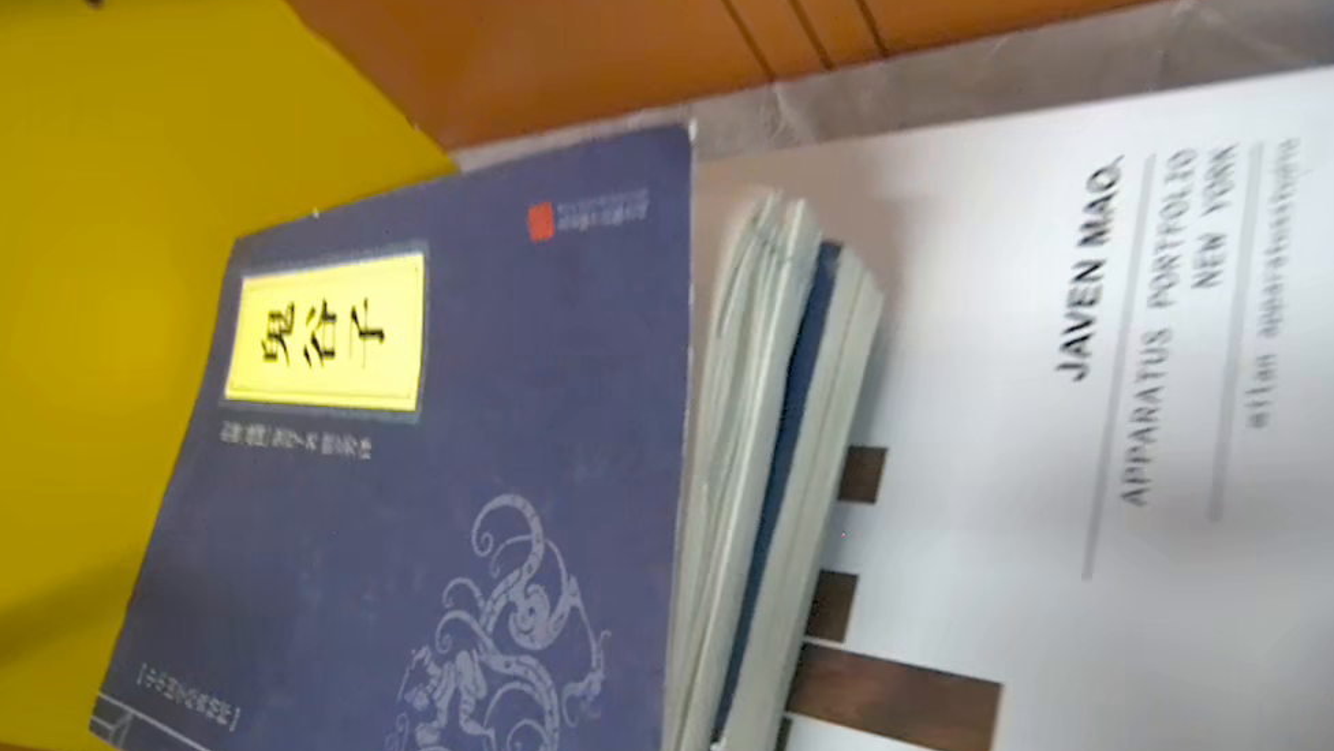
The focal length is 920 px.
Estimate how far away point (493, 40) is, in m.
0.578
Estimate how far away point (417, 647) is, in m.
0.178
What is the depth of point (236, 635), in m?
0.213
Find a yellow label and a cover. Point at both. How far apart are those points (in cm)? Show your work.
Yellow label: pixel (333, 318), depth ≈ 22.0 cm
Cover: pixel (388, 665), depth ≈ 18.1 cm
Difference across the image ≈ 7.4 cm
Depth difference = 22.0 − 18.1 = 3.9 cm
Straight-line distance = √(difference across the image² + depth difference²) = √(7.4² + 3.9²) = 8.4 cm
